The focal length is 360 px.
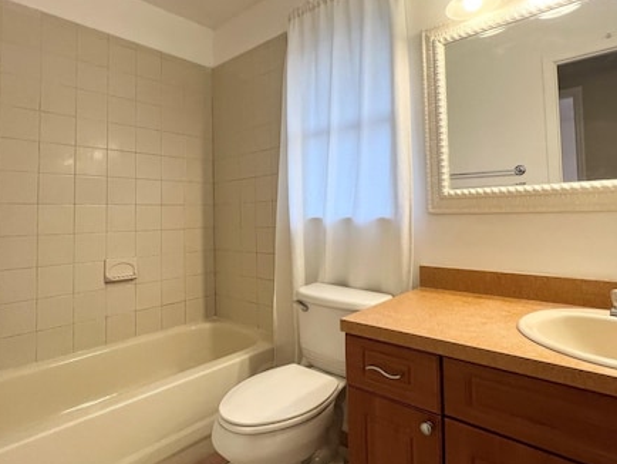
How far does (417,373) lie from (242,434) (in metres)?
0.63

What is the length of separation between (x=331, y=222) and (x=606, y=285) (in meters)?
1.04

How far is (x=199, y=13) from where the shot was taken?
2.25 meters

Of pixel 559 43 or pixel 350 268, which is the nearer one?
pixel 559 43

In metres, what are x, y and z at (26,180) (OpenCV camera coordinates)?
(-1.37, -0.27, 1.81)

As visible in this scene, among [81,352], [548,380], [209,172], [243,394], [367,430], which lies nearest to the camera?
[548,380]

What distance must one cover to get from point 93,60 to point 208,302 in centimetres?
161

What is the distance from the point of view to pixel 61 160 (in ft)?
6.26

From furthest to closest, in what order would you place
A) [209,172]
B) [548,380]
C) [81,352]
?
[209,172], [81,352], [548,380]

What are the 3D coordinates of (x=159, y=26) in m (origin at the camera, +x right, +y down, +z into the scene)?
(-0.93, -1.30, 2.20)

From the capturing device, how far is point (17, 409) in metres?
1.79

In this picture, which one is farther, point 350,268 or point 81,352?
point 81,352

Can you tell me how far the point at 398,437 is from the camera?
1.02 metres

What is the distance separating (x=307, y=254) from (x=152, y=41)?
1.64 meters

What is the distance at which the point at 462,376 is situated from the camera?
0.89 meters

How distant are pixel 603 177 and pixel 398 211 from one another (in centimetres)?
68

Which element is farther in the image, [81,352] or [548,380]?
[81,352]

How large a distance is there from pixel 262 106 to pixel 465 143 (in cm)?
128

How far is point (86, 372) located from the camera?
1.99 m

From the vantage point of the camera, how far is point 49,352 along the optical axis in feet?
6.34

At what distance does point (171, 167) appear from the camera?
7.59ft

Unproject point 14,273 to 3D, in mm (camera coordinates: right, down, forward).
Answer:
(-1393, 186, 1814)

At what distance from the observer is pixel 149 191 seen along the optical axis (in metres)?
2.22
